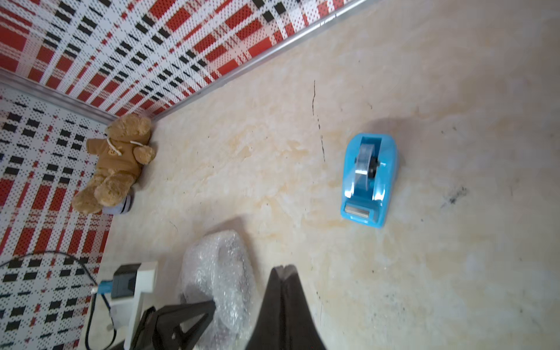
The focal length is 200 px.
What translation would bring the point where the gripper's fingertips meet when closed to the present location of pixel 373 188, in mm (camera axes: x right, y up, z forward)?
(104, 34, 126)

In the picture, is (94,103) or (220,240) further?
(94,103)

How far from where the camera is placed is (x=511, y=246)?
0.17 m

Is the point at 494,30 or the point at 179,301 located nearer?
the point at 494,30

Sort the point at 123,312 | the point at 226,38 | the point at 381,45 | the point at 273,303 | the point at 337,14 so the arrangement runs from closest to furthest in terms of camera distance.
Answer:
1. the point at 273,303
2. the point at 123,312
3. the point at 381,45
4. the point at 337,14
5. the point at 226,38

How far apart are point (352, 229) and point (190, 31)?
517 mm

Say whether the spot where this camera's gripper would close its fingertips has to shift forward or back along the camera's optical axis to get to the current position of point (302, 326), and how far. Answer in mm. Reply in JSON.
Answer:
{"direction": "back", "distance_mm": 33}

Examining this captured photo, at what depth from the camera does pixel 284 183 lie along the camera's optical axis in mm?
325

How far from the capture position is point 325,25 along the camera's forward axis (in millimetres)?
382

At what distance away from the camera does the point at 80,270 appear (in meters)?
0.63

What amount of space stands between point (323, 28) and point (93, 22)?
0.50 meters

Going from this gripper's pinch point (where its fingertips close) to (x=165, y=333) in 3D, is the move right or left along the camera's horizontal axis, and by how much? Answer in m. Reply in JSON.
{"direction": "left", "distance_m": 0.155}

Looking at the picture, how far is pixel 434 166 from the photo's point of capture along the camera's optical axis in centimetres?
22.1

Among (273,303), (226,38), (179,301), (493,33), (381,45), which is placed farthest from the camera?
(226,38)

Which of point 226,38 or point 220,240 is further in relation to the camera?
point 226,38

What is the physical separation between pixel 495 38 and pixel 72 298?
3.596ft

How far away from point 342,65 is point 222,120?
288 mm

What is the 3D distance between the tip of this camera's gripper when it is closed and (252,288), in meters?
0.23

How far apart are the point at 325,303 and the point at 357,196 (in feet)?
0.43

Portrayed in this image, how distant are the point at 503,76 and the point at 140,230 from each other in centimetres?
75.6

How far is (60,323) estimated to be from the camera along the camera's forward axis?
582mm

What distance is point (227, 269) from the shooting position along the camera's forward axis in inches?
11.52

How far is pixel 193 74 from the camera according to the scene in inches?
22.35

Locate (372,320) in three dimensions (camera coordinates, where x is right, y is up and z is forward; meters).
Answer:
(0.101, -0.151, 0.214)

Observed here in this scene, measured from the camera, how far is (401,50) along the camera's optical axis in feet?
0.91

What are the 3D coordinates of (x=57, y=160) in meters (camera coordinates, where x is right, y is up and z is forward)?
(-0.714, 0.035, 0.627)

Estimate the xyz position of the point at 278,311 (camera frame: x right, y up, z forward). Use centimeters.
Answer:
(-0.1, -4.5, 6.8)
